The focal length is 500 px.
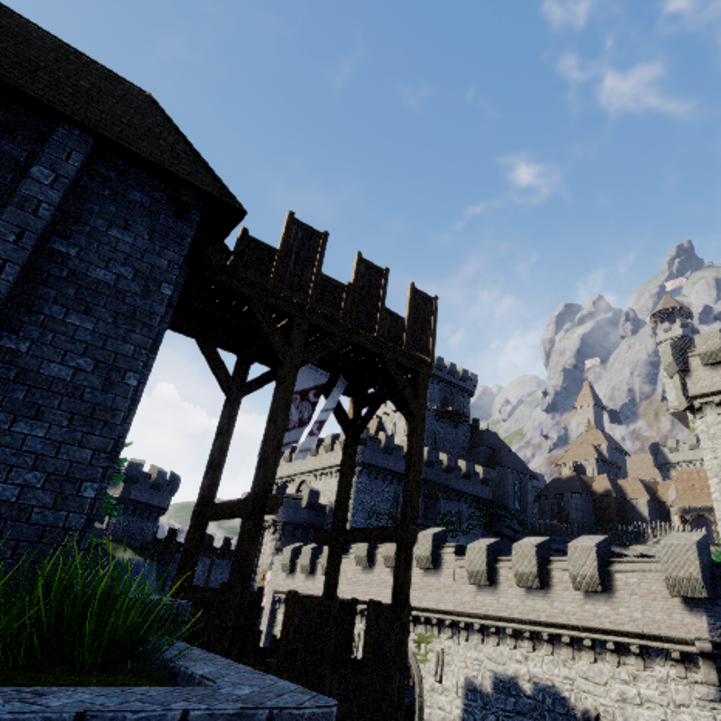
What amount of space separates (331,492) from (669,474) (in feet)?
189

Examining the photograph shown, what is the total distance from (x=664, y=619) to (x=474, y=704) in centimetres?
1065

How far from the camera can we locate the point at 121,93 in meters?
9.26

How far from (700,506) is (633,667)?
163ft

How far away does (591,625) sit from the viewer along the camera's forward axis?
20.5 m

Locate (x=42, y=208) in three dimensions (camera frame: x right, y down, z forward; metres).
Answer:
(-4.13, -2.01, 6.62)

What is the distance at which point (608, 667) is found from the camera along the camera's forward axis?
2000 cm

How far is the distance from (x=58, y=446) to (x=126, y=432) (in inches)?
85.4

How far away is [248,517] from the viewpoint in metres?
9.59

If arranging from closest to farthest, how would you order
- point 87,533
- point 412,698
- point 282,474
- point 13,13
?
1. point 87,533
2. point 13,13
3. point 412,698
4. point 282,474

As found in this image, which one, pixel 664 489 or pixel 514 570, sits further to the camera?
pixel 664 489

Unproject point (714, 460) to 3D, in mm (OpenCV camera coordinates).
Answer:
(18801, 5261, 25535)

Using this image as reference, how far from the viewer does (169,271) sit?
787 centimetres

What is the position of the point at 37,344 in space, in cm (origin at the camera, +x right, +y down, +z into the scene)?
(-409, -23, 660)

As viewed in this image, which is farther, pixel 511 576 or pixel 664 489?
pixel 664 489

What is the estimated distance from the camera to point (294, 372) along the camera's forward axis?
1094 centimetres

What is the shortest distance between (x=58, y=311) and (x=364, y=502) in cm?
4503

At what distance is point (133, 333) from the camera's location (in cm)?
732

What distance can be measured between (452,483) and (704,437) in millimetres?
32662

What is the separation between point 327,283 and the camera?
39.7ft

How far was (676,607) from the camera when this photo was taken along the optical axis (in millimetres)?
18277

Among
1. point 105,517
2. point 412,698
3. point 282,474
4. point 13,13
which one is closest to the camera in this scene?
point 13,13

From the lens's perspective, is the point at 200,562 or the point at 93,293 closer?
the point at 93,293
